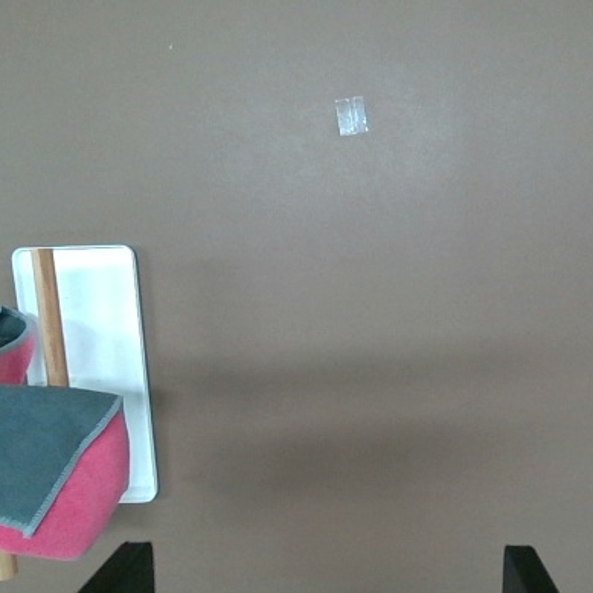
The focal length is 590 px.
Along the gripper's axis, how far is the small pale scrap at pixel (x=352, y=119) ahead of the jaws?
361 millimetres.

